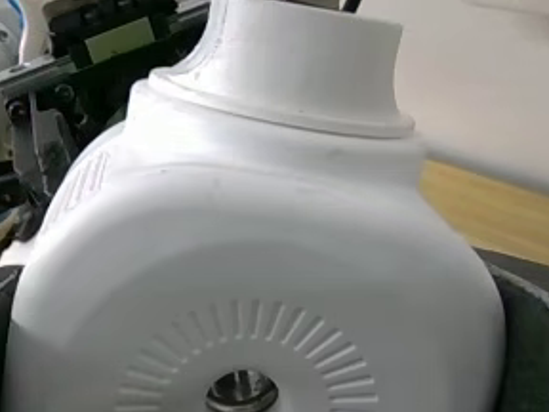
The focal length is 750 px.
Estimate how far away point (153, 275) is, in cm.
7.9
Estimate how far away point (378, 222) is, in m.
0.08
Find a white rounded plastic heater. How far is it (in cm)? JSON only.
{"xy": [254, 363], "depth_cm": 8.3}
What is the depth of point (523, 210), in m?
0.48
